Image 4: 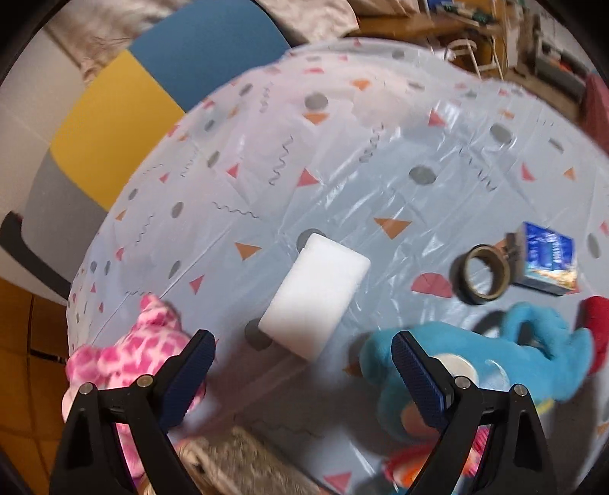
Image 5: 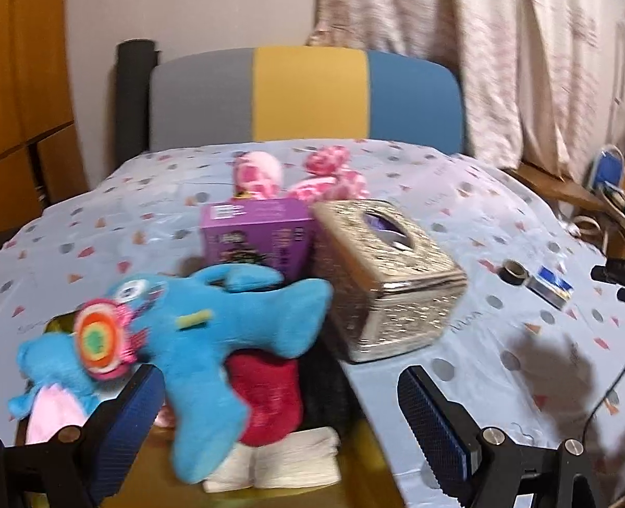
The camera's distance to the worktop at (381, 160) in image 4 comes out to 21.4 cm.
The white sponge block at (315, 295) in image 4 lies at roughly 17.5 cm from the camera.
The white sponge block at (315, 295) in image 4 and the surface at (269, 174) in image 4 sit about 16.2 cm from each other.
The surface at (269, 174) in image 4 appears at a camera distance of 26.0 cm.
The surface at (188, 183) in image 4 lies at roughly 32.9 cm from the camera.
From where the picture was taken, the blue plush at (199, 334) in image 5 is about 20.6 cm away.
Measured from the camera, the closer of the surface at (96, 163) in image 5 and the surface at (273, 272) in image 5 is the surface at (273, 272) in image 5.
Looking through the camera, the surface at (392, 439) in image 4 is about 13.3 cm away.
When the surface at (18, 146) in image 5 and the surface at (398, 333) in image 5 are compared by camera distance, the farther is the surface at (18, 146) in image 5.
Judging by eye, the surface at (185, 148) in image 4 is 36.5 cm from the camera.
